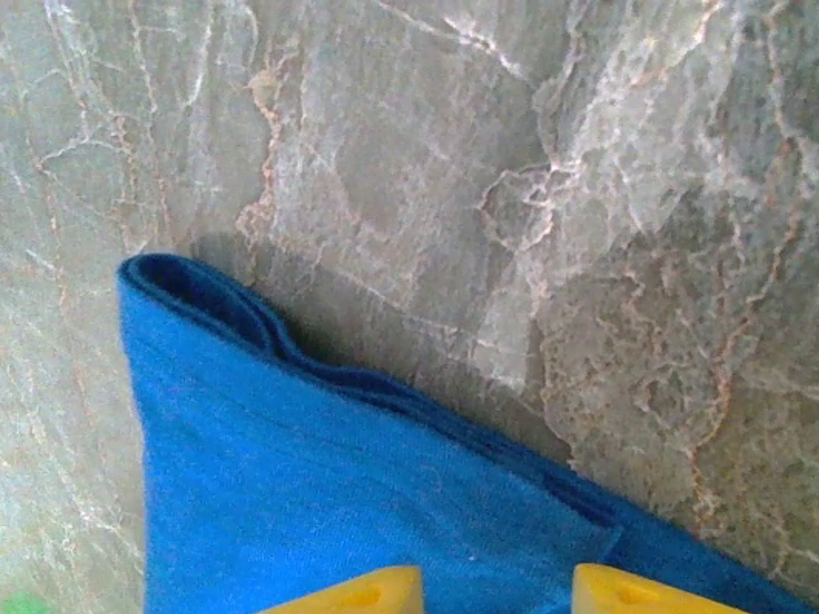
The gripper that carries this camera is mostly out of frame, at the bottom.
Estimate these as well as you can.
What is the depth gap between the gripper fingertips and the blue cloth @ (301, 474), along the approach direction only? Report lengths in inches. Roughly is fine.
1

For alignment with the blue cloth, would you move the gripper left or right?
left

